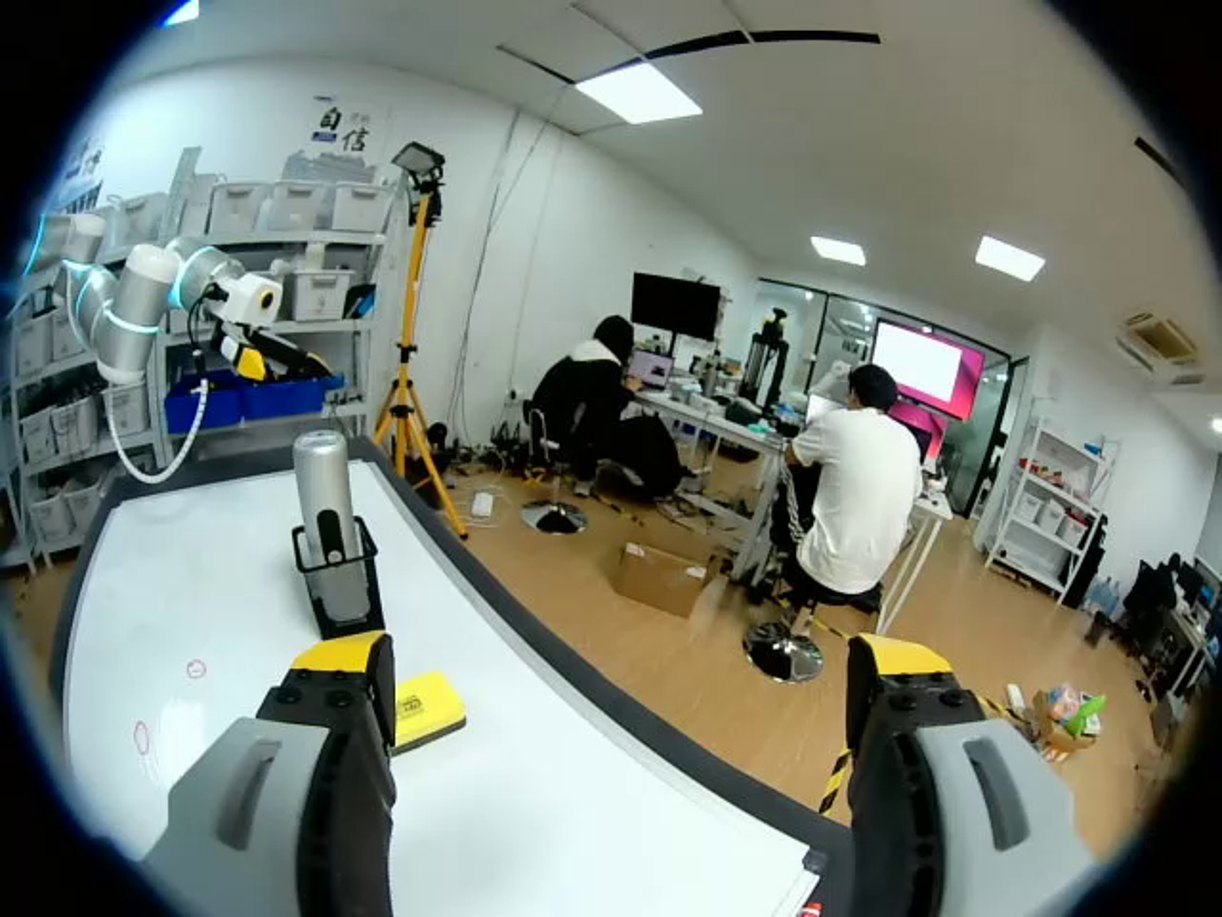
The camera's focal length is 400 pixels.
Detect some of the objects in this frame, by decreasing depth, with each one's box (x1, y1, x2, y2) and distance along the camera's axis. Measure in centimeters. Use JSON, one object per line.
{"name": "black monitor", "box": [630, 273, 720, 340], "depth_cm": 236.5}
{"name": "yellow tripod", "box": [374, 191, 468, 539], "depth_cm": 169.2}
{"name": "cardboard box", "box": [613, 525, 718, 617], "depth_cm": 156.7}
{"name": "pink display screen", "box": [871, 321, 985, 420], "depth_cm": 145.2}
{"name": "black stool", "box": [743, 558, 882, 684], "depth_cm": 143.3}
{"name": "white storage bin", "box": [292, 269, 353, 321], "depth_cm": 132.3}
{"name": "white storage bin", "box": [330, 181, 391, 233], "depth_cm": 128.2}
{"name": "black holder", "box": [292, 516, 386, 640], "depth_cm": 29.3}
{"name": "yellow whiteboard eraser", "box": [391, 672, 466, 755], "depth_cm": 24.6}

